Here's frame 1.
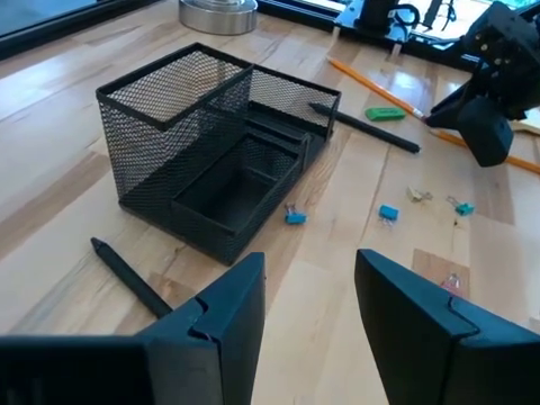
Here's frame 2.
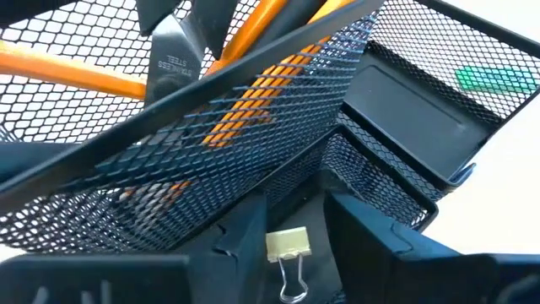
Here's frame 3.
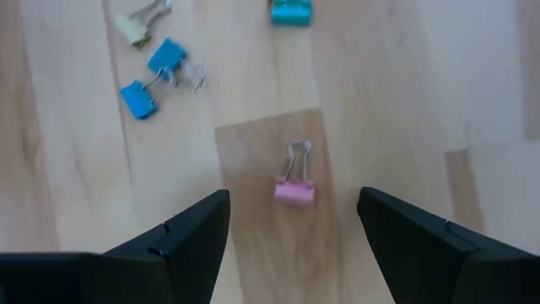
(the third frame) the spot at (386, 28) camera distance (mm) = 101
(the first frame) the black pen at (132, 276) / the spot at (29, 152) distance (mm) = 172
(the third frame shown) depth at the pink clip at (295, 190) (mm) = 107
